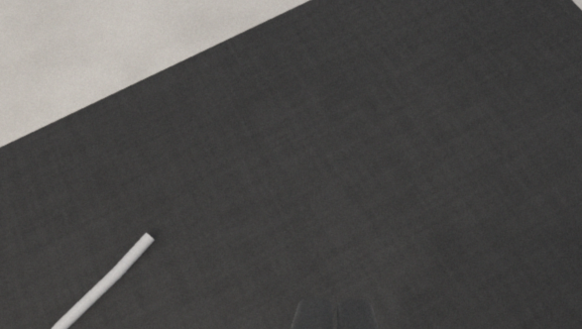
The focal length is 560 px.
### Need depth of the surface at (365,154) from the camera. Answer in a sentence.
The surface at (365,154) sits about 23.1 centimetres away.

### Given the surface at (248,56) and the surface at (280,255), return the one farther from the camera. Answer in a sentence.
That's the surface at (248,56).

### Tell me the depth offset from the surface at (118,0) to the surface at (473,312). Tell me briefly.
Just about -8.3 centimetres.

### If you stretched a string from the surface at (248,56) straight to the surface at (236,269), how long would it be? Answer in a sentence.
It comes to 9.9 centimetres.

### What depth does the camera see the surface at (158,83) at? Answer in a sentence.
The camera is 25.9 centimetres from the surface at (158,83).

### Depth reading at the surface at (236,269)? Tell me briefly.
21.8 centimetres from the camera.

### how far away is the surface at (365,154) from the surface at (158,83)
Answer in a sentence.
I'd say 10.0 centimetres.

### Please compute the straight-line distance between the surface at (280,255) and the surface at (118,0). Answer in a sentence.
The distance is about 15.6 centimetres.

